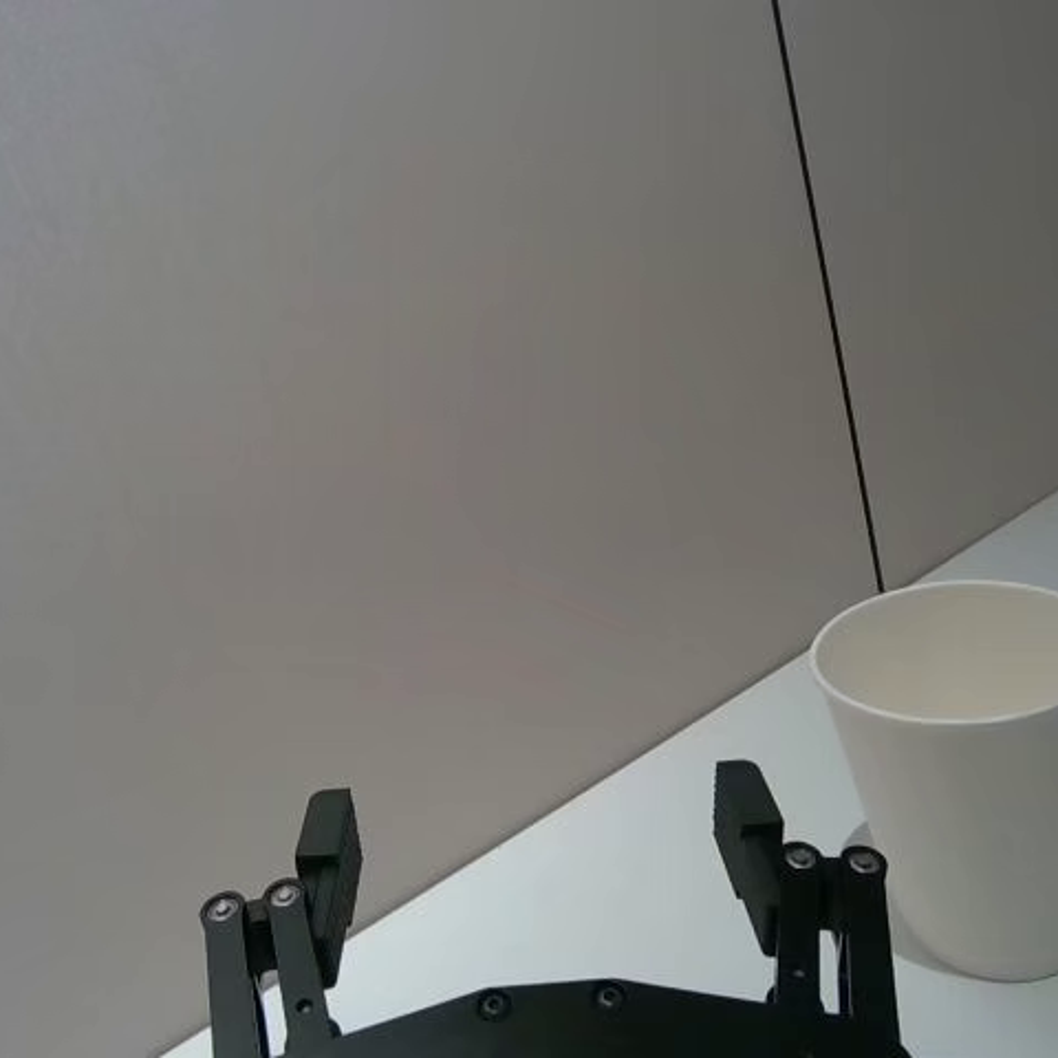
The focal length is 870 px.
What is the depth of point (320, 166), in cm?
34.0
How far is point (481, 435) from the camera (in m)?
0.39
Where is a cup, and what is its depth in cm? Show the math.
Location: (966, 688)
Opposite edges: (938, 954), (970, 583)
Size in pixels = sqrt((970 - 938)^2 + (954 - 583)^2) = 372 px
True size: about 12.6 cm
Depth = focal length * true size / size in pixels = 870 * 12.6 / 372 = 29.5 cm
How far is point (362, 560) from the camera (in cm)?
36.8
